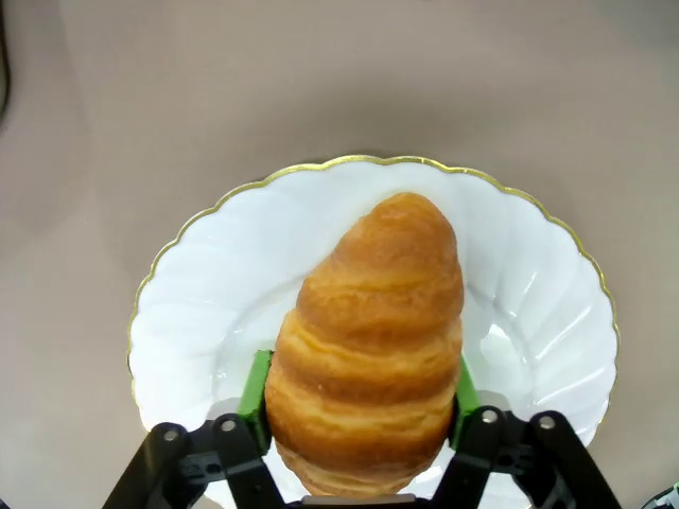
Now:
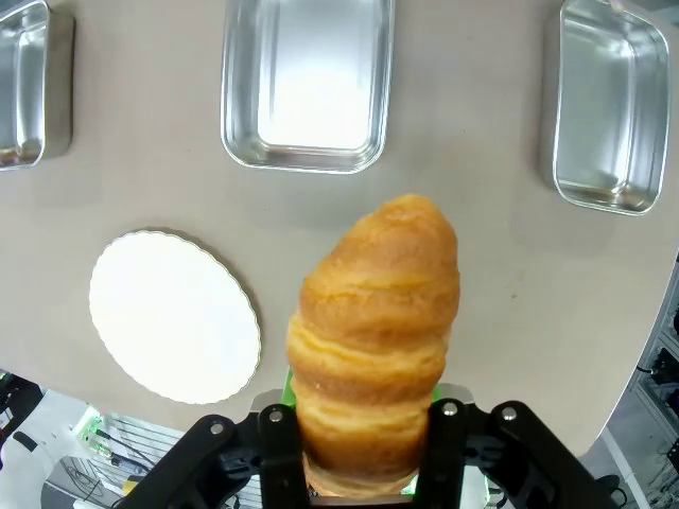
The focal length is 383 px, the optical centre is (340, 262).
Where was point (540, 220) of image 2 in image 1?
out of view
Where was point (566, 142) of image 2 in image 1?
out of view
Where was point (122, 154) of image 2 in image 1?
[121, 37]
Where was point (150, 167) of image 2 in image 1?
[203, 21]
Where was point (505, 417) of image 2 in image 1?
on the gripper
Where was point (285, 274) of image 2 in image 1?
[643, 171]
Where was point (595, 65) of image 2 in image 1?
out of view
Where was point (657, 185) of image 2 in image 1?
out of view
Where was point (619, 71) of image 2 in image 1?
out of view
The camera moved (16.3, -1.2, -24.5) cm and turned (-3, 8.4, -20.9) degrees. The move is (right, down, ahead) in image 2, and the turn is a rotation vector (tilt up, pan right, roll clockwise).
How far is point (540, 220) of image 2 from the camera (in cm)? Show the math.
In image 1: out of view, so can't triangulate
Depth ~ 33.5 cm
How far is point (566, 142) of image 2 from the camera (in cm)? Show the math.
In image 1: out of view, so can't triangulate
Depth ~ 30.7 cm
